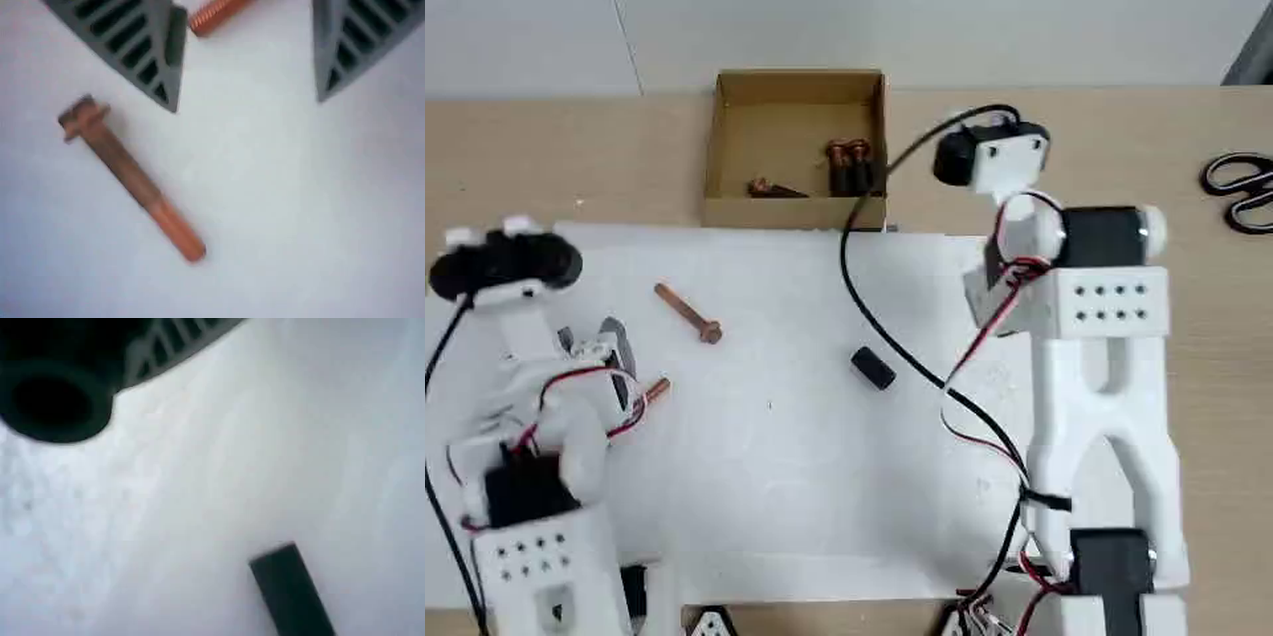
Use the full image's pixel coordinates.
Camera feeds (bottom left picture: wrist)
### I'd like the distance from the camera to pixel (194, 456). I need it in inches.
10.0

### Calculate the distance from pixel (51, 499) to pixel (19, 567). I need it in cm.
7.2

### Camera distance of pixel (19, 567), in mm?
270

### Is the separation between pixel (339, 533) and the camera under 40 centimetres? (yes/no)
Yes.

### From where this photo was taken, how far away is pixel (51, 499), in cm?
25.9

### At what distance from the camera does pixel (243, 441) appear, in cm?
25.2

